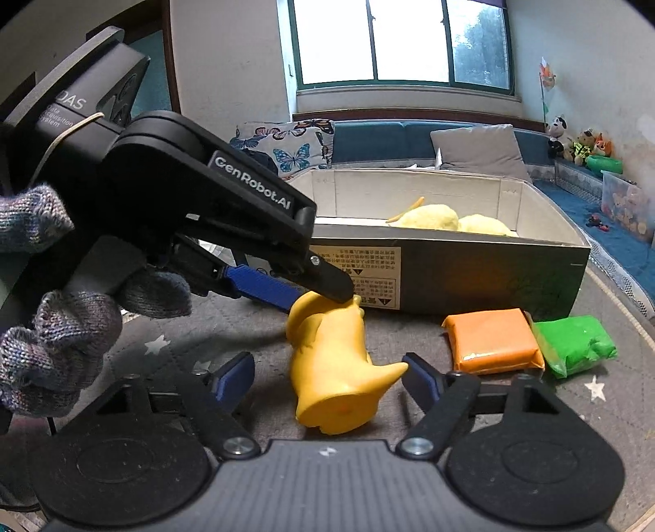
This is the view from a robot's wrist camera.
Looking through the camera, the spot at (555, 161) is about 1.6m away.
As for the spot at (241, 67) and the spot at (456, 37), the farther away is the spot at (456, 37).
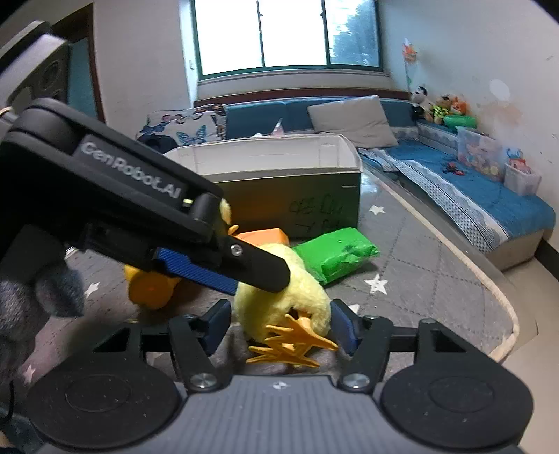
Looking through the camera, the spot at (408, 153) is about 1.6m away.
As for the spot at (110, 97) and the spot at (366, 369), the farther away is the spot at (110, 97).
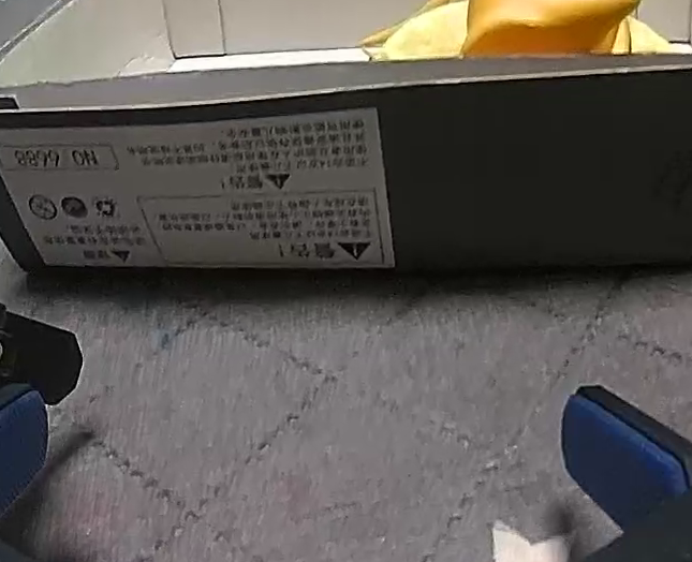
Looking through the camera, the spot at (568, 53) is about 0.2m away.
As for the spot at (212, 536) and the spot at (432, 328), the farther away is the spot at (432, 328).
